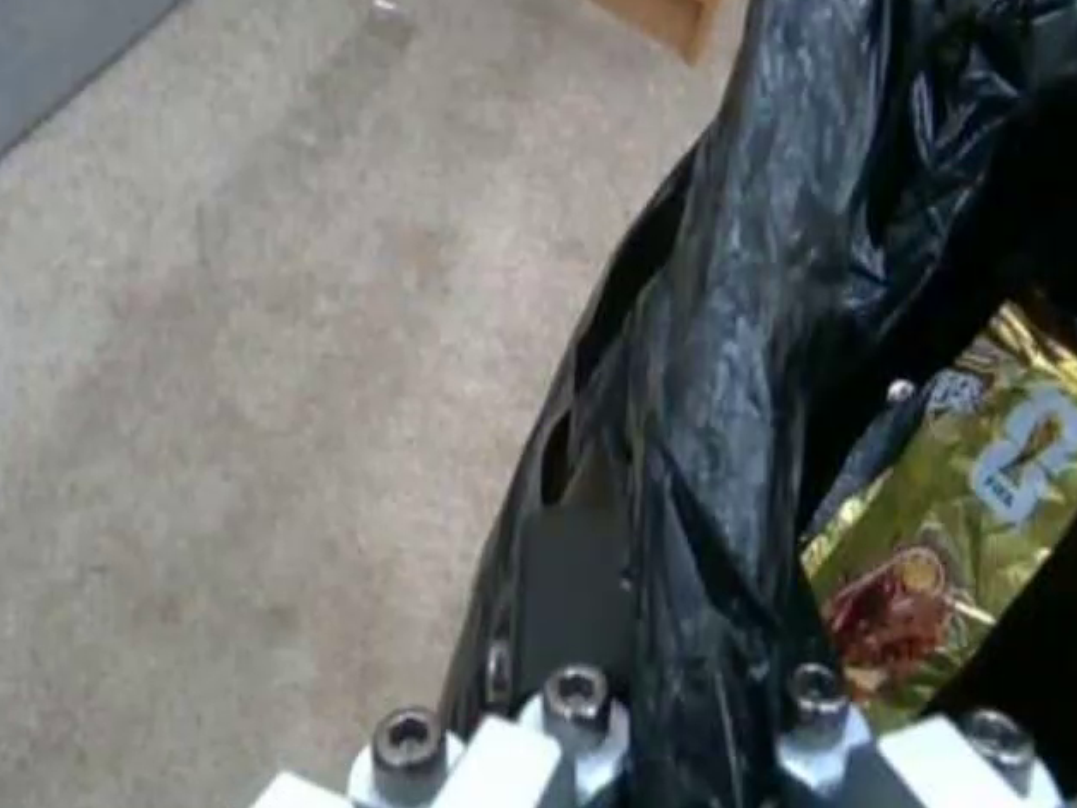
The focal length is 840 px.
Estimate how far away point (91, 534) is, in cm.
47.6
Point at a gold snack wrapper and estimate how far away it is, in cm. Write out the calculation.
Pixel: (921, 561)
Opposite edges: (887, 472), (1028, 580)
Apparent size = √((1028 − 887)² + (580 − 472)²) = 178 px
True size ≈ 4.6 cm
Depth = focal length × true size ÷ apparent size = 840 × 4.6 ÷ 178 = 21.7 cm
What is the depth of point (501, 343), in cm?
65.8
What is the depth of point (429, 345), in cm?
63.0
